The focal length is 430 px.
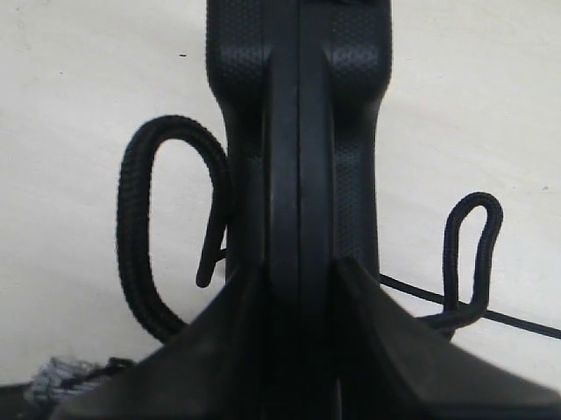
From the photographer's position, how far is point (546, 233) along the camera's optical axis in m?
0.331

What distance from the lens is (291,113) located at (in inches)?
4.67

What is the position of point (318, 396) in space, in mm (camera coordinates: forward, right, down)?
(110, 10, 52)

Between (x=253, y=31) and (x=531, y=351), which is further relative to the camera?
(x=531, y=351)

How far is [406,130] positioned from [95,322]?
0.888ft

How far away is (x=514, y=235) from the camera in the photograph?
0.330 meters

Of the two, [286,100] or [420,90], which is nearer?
[286,100]

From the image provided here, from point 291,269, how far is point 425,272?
24.1 cm

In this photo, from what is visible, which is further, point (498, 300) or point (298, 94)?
point (498, 300)

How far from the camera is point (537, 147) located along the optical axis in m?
0.339

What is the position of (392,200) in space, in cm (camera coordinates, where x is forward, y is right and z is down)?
(32.9, 8.6, 0.7)

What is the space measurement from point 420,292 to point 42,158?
11.70 inches

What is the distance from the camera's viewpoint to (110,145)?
32.8 centimetres

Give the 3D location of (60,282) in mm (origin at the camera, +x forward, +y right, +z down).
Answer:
(314, -157, 65)

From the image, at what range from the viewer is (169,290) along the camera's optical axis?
315 millimetres

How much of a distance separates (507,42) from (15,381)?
1.468 ft

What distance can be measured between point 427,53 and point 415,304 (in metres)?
0.195

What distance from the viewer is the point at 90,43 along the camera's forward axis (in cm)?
33.7

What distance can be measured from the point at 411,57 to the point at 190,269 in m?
0.237

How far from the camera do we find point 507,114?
0.341 metres

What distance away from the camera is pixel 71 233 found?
0.319 metres
